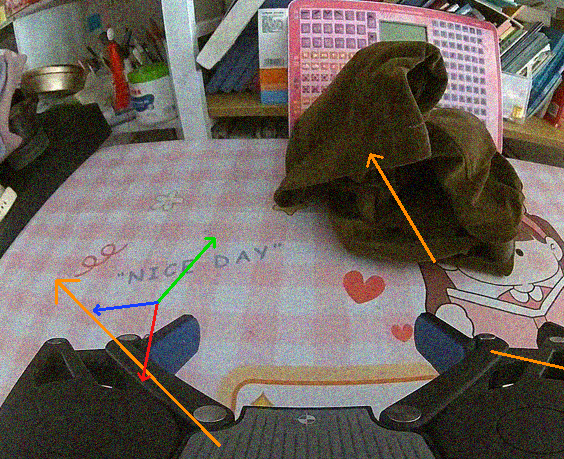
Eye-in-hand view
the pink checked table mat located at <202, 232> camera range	12.7 in
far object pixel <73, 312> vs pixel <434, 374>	Pixel <73, 312>
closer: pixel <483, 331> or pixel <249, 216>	Pixel <483, 331>
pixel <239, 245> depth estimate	12.0 in
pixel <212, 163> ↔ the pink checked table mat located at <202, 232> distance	5.3 in
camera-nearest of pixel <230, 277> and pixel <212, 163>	Pixel <230, 277>
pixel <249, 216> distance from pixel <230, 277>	3.2 in
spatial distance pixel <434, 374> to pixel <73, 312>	11.8 in
